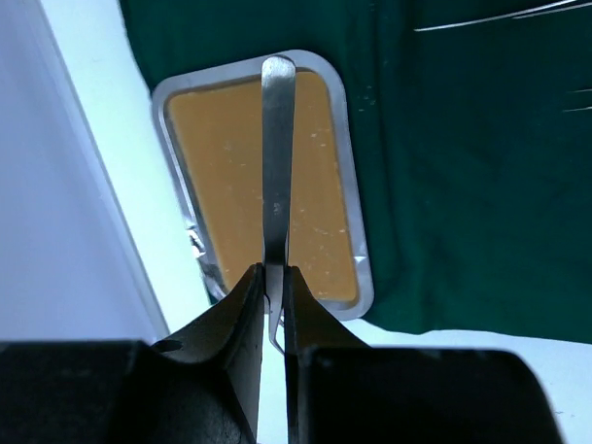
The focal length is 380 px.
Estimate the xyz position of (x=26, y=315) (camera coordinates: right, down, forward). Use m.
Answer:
(-0.281, 0.097, 0.388)

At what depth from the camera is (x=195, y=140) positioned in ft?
1.193

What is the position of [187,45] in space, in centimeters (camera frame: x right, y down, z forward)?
(-9.2, -15.0, 32.3)

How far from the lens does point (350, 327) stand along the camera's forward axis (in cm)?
41.0

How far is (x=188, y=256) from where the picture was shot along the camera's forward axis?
448 mm

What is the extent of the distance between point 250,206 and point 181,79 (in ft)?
0.428

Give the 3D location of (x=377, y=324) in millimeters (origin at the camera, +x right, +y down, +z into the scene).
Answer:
(82, 102, 381)

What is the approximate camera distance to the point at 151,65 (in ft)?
1.126

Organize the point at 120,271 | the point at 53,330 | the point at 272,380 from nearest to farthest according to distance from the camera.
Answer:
the point at 272,380, the point at 53,330, the point at 120,271

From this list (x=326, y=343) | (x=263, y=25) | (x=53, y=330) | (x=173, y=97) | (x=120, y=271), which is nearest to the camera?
(x=326, y=343)

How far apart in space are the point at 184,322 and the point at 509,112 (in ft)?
1.444

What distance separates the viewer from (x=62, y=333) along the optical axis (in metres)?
0.428

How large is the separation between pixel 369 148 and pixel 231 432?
0.271 m

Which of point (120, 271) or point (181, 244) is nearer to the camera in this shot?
point (181, 244)

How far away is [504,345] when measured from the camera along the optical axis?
35.5cm

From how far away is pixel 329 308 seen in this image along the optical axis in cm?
39.9

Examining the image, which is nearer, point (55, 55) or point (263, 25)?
point (263, 25)

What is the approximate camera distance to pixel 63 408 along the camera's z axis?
29 millimetres

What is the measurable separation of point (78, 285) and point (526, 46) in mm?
488

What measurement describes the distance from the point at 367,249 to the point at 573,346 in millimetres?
196

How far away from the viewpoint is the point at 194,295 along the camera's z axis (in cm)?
47.7

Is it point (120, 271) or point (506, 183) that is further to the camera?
point (120, 271)

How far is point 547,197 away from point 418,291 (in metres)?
0.127
